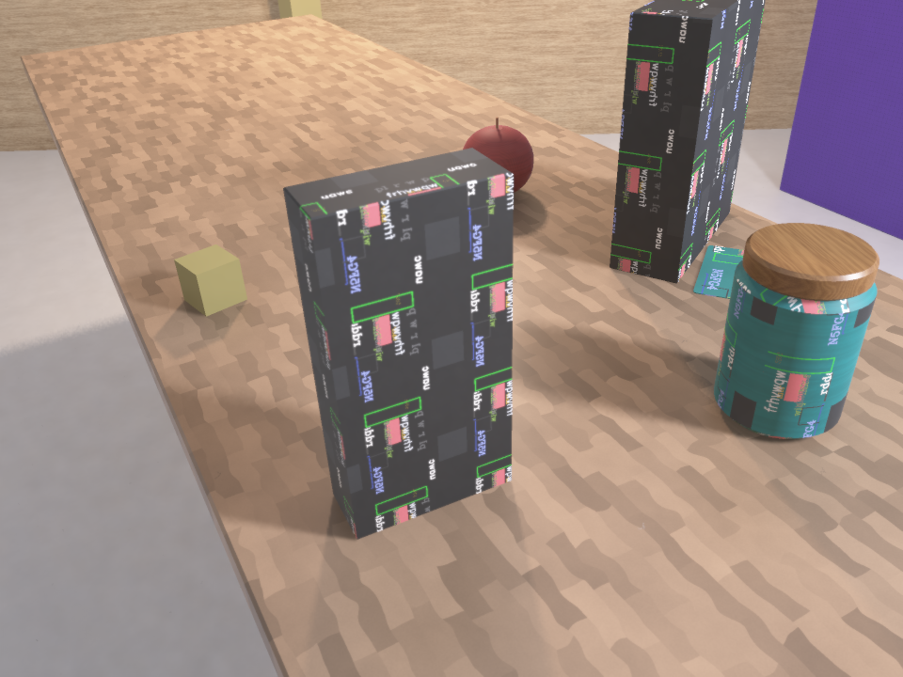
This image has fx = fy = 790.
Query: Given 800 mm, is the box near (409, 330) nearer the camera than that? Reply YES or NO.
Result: YES
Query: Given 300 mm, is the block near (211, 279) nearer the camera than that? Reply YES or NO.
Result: NO
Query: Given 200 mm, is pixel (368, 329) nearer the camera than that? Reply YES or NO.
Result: NO
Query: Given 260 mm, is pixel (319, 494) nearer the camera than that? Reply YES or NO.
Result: NO
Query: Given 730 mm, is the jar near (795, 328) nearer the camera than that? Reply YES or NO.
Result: YES
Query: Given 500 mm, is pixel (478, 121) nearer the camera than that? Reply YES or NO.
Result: NO
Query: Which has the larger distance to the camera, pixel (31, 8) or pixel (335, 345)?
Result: pixel (31, 8)
